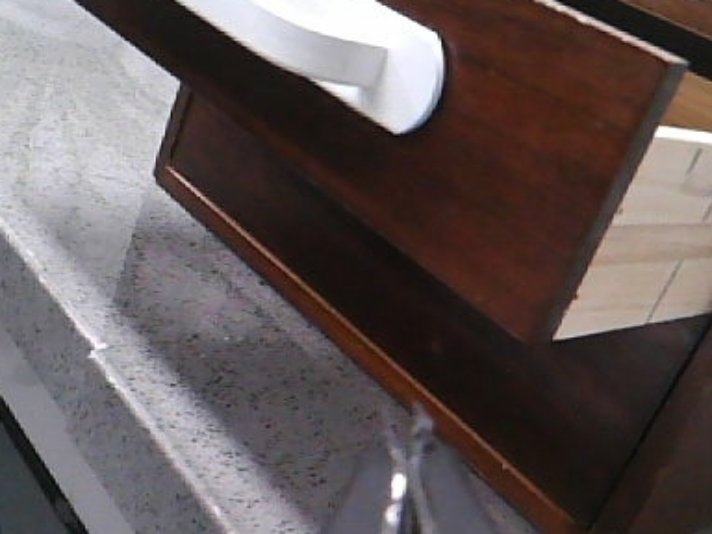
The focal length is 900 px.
Input: is the surface at <141, 199> more distant from the lens than the surface at <486, 173>
True or false?
Output: true
Input: The surface at <225, 214> is further than the surface at <445, 258> by how much? Tell me briefly.
Output: Something like 26.1 cm.
Input: What distance separates the surface at <648, 165> from the camera? Tell me briefly.
Output: Roughly 21.6 cm.
Input: Find the depth of the surface at <449, 134>. Answer in a sentence.
Output: It's roughly 24.5 cm from the lens.
Input: Are the camera and the surface at <134, 462> more than 55 cm apart? True or false?
Output: false
